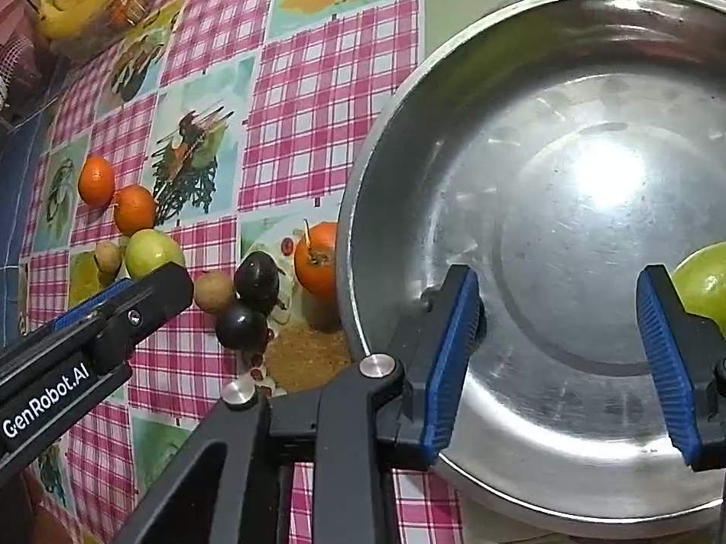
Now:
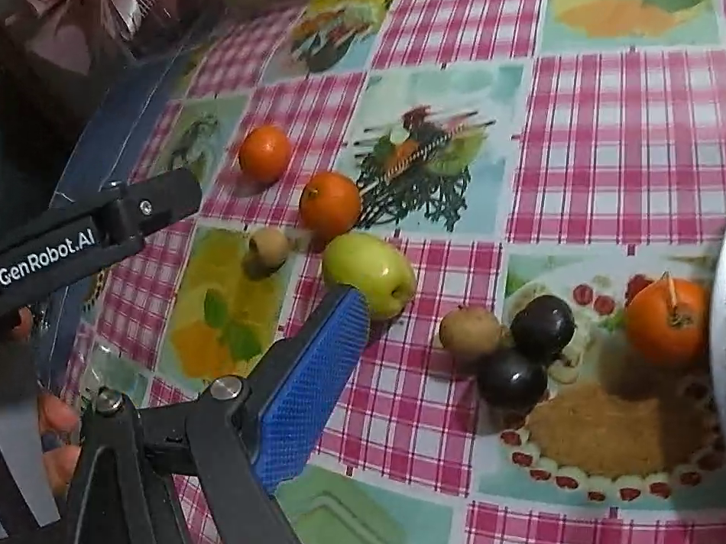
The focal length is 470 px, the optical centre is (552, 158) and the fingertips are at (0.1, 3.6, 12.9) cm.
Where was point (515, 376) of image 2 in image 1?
[238, 322]
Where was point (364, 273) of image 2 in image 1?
[143, 259]
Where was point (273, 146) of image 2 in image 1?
[99, 174]
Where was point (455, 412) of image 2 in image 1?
[223, 359]
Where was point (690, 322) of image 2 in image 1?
[326, 259]
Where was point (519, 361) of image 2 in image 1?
[242, 310]
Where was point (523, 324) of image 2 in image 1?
[237, 278]
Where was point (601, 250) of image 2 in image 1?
[298, 206]
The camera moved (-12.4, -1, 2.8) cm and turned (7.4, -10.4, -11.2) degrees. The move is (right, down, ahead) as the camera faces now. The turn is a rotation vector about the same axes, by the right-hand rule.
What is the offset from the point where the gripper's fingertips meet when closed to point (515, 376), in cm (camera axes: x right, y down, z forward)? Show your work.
In image 1: (238, 322)
Lens distortion: too large to triangulate
Estimated depth ≈ 17.1 cm
Right of the camera ≈ -1.5 cm
Down from the camera ≈ 8.6 cm
From the fingertips = (right, down, depth) − fingertips = (-1.5, 8.6, 17.1) − (0.1, 3.6, 12.9) = (-1.6, 5.0, 4.2) cm
Between the fingers? no
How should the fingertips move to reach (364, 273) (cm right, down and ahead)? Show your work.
In image 1: (143, 259)
Lens distortion: too large to triangulate
Estimated depth ≈ 19.4 cm
Right of the camera ≈ -8.4 cm
Down from the camera ≈ 5.1 cm
From the fingertips = (right, down, depth) − fingertips = (-8.4, 5.1, 19.4) − (0.1, 3.6, 12.9) = (-8.5, 1.5, 6.5) cm
Between the fingers? no
